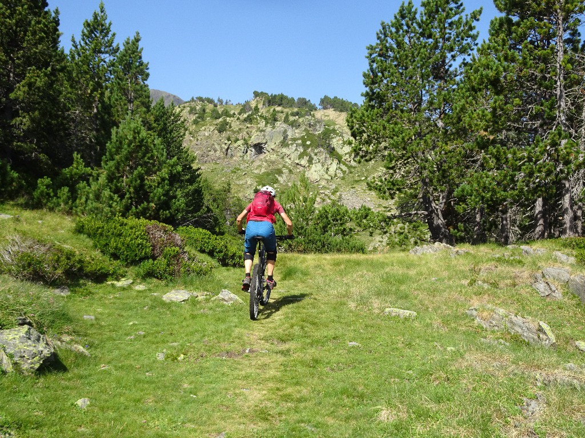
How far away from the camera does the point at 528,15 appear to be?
64.9 feet

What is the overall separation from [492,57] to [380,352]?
758 inches

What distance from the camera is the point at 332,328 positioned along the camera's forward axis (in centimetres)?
848

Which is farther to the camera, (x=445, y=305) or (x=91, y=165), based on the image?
(x=91, y=165)

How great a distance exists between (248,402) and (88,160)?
31451 mm

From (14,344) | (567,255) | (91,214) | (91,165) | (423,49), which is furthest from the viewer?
(91,165)

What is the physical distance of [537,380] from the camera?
5141 mm

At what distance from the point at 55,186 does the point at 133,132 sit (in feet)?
19.7

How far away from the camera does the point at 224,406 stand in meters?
5.06

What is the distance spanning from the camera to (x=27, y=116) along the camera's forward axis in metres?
20.5

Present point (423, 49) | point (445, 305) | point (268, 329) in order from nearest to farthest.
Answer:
point (268, 329) < point (445, 305) < point (423, 49)

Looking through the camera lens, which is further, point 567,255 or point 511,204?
point 511,204

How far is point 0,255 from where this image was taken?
9.36 m

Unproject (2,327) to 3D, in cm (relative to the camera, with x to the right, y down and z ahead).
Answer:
(-449, 168, 541)

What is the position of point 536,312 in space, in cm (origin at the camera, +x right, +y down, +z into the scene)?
(699, 267, 998)

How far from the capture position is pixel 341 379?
5.82m

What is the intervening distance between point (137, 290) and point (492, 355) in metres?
9.84

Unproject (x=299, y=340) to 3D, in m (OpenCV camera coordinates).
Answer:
(0.16, 2.71, 7.76)

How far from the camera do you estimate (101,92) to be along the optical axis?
30.4m

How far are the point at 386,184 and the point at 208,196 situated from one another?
4636 cm

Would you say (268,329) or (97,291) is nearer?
(268,329)

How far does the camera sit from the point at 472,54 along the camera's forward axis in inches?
906

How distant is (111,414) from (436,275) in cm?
1185
